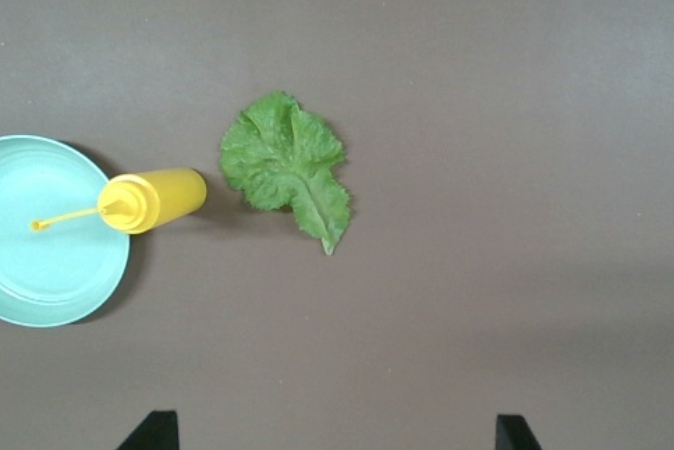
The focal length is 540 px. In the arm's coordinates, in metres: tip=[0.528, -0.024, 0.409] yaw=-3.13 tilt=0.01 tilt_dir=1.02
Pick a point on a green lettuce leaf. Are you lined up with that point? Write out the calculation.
Green lettuce leaf: at (280, 151)
Spot straight below the gripper: (366, 238)
Offset right in the picture ≈ -0.086 m
Offset up in the picture ≈ 0.092 m
Picture right, in the arm's axes = (cos(yaw), sin(yaw)) = (cos(-3.13), sin(-3.13)) = (-1.000, -0.012)
Picture up, in the arm's axes = (-sin(yaw), cos(yaw)) = (0.012, -1.000)
Move = offset right × picture right + offset up × picture up = -0.086 × (-1.000, -0.012) + 0.092 × (0.012, -1.000) = (0.087, -0.091) m
Target = tip + move = (0.528, -0.024) + (0.087, -0.091) = (0.615, -0.115) m
Length of the move = √(0.087² + (-0.091)²) = 0.126 m
Lined up (within 0.02 m)? 0.126 ≥ 0.02, so no
